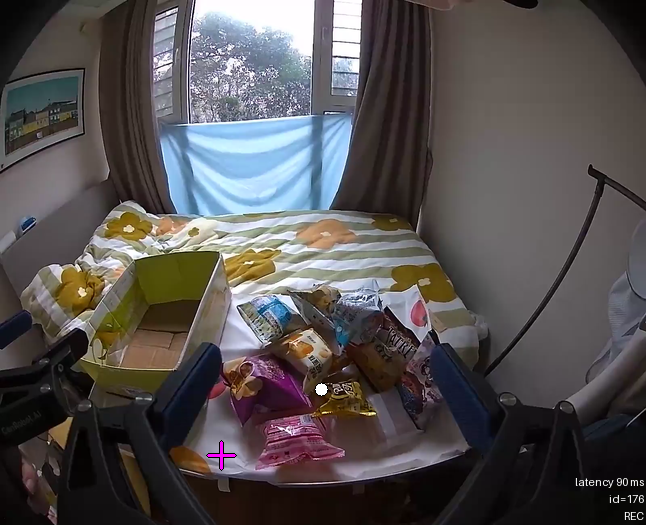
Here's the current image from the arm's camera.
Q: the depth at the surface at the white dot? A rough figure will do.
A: It's 15 inches away.
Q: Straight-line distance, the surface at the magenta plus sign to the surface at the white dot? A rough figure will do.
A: The distance is about 8 inches.
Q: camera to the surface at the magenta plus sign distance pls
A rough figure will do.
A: Estimated at 11 inches.
